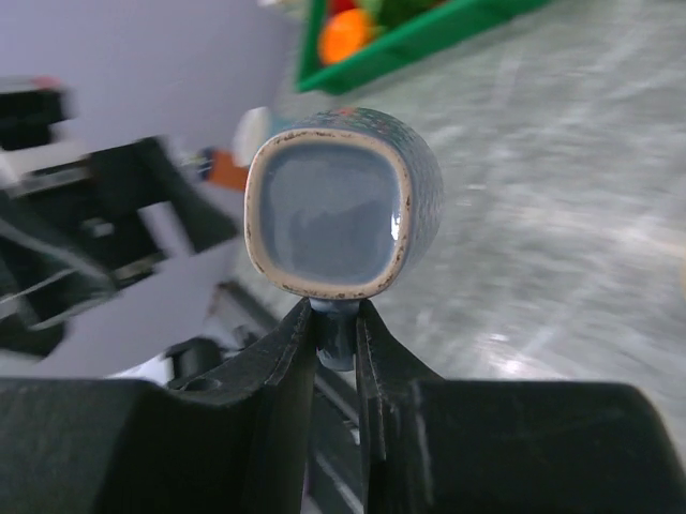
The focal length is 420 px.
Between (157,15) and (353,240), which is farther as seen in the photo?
(157,15)

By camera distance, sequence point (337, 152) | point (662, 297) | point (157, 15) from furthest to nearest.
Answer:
point (157, 15)
point (662, 297)
point (337, 152)

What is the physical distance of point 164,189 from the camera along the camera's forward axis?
12.81 inches

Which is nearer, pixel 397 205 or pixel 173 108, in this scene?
pixel 397 205

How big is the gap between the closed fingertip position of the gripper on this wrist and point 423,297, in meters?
0.296

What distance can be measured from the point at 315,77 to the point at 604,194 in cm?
38.9

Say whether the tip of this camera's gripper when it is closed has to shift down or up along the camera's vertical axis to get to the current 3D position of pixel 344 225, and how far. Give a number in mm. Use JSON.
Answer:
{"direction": "up", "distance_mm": 26}

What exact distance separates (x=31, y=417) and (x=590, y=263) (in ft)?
1.132

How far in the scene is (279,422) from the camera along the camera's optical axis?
70 mm

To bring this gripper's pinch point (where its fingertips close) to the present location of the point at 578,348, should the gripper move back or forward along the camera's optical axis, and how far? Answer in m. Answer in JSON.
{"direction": "forward", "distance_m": 0.159}

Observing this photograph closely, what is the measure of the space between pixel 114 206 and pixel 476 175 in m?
0.314

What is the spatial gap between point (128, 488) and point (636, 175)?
352 mm

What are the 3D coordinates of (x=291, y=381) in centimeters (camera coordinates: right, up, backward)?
(-1.2, -2.5, -8.1)

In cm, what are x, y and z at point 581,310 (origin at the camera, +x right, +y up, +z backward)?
(17.1, -4.1, -31.0)

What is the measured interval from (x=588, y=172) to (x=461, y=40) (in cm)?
21.7

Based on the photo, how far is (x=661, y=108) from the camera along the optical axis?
0.291 meters

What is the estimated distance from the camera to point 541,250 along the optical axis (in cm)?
34.2

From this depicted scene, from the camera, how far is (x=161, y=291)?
80.2cm

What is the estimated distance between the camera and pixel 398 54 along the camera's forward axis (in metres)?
0.485

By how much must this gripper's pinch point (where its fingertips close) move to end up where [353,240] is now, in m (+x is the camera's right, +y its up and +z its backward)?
(0.006, 0.022, 0.046)

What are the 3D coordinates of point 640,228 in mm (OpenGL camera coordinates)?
(201, 18, -289)

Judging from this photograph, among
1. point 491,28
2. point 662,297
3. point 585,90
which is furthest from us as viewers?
point 491,28

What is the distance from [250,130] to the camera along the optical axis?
585mm

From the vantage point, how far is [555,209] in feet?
1.110

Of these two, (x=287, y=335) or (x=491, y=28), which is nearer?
(x=287, y=335)

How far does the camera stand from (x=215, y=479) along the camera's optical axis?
0.050 meters

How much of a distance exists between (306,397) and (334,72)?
19.61 inches
